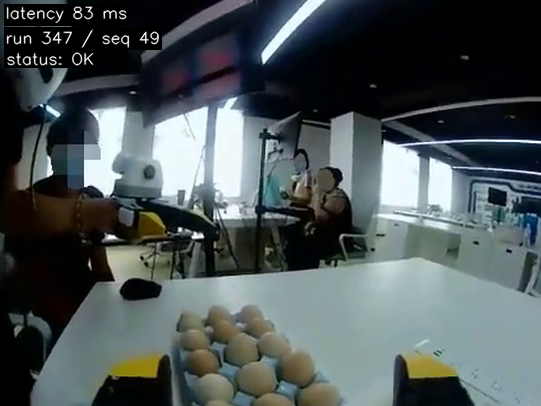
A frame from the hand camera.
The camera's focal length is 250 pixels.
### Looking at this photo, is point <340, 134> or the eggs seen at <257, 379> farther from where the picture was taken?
point <340, 134>

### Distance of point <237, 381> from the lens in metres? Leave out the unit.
0.20

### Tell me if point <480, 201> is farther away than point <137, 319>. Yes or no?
Yes

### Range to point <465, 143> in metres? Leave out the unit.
4.49

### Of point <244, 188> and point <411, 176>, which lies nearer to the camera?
point <244, 188>

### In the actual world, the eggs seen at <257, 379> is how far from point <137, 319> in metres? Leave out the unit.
0.29

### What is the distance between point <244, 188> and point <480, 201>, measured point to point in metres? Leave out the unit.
6.42

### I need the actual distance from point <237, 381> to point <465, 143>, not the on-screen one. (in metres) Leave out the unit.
6.55

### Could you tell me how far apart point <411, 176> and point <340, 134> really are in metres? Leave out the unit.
2.66

